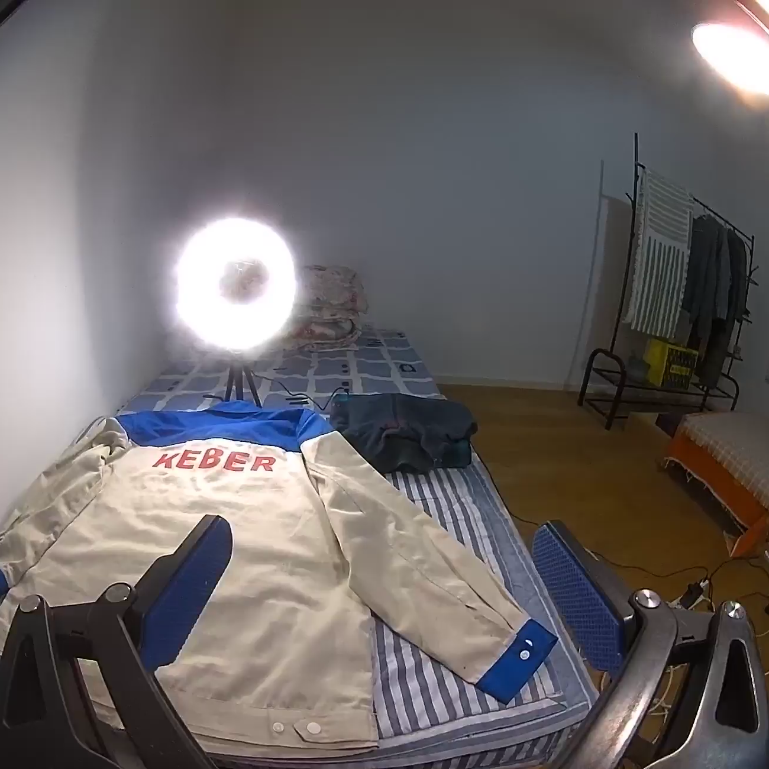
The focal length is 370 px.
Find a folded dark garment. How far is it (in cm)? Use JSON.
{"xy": [407, 438], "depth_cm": 74.5}
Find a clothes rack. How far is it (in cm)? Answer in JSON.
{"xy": [673, 308], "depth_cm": 168.3}
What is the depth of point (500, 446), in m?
1.568
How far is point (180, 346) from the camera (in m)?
1.417
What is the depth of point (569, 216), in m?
1.834
